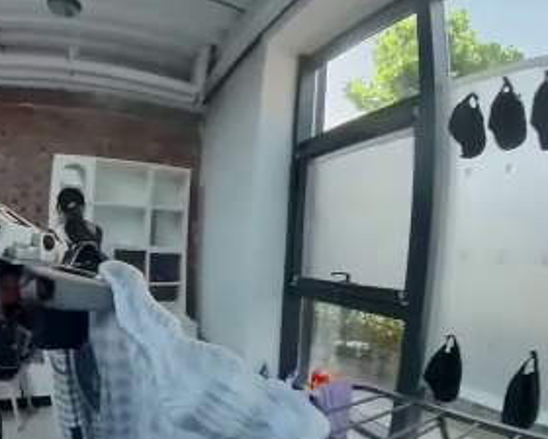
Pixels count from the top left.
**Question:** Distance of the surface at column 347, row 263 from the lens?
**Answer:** 1475 mm.

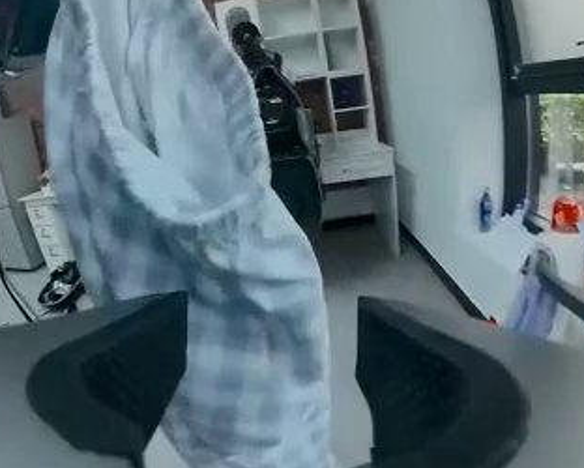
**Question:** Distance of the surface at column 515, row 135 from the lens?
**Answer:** 1095 mm.

